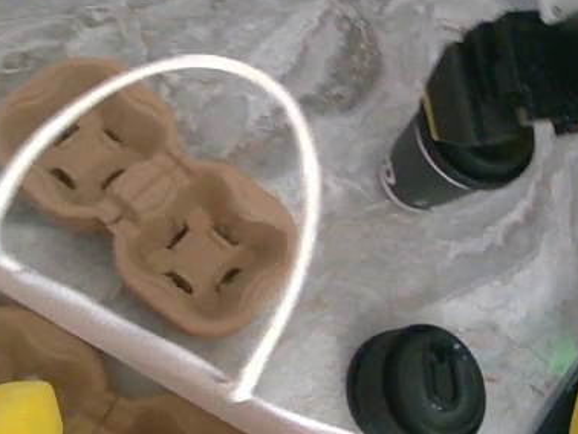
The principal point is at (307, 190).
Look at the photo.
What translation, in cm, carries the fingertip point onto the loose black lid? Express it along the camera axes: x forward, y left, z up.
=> (31.3, -7.3, -9.9)
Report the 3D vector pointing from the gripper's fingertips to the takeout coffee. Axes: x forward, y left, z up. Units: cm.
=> (33.5, -8.5, 4.8)
